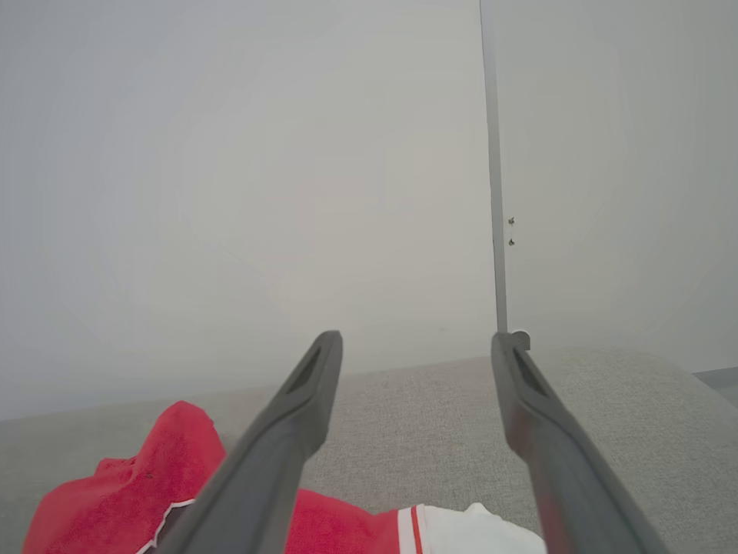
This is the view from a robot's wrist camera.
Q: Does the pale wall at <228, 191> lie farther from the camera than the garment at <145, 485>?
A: Yes
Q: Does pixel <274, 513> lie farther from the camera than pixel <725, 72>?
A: No
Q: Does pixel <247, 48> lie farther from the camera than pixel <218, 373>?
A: No
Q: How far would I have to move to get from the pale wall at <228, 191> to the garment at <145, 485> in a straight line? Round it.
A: Around 17 inches
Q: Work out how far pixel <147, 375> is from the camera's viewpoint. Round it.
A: Around 27 inches
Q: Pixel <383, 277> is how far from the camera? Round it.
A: Around 25 inches
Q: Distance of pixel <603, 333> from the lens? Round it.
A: Around 27 inches
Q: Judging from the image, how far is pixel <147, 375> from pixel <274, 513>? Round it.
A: Around 29 inches
